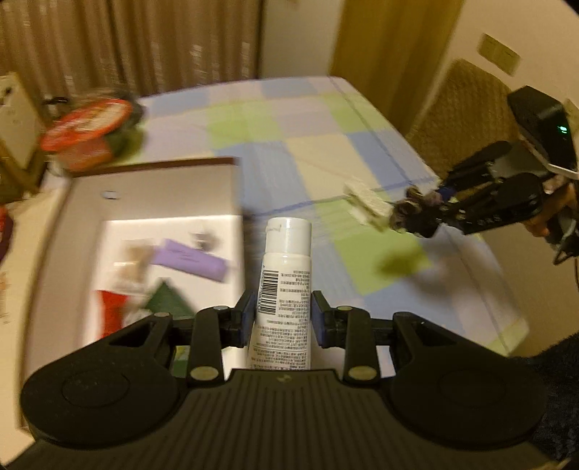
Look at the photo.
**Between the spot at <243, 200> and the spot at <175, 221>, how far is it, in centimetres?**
11 centimetres

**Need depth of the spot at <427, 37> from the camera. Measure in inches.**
27 inches

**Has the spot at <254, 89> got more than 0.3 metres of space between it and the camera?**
Yes

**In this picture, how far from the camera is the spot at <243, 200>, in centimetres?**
43 centimetres

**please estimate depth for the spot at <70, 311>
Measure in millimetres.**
260 millimetres

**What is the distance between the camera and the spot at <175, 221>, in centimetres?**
39 centimetres

